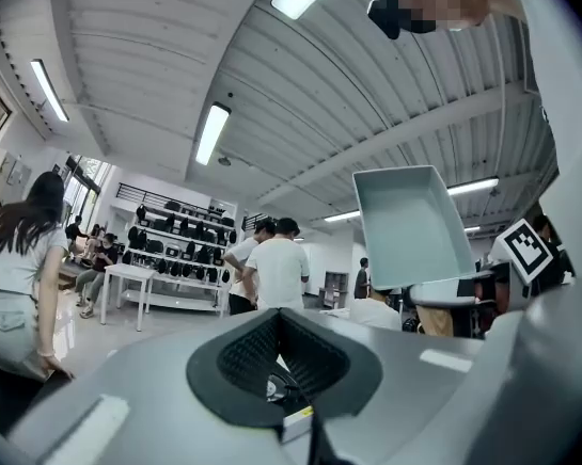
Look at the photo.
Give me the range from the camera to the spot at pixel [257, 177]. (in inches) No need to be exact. approximately 127 in
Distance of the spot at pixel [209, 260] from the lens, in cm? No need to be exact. approximately 310 cm
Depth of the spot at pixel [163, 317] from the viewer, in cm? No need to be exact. approximately 220 cm
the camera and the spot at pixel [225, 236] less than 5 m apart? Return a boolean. true
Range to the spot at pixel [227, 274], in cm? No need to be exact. approximately 325 cm
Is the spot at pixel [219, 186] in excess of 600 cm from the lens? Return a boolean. false
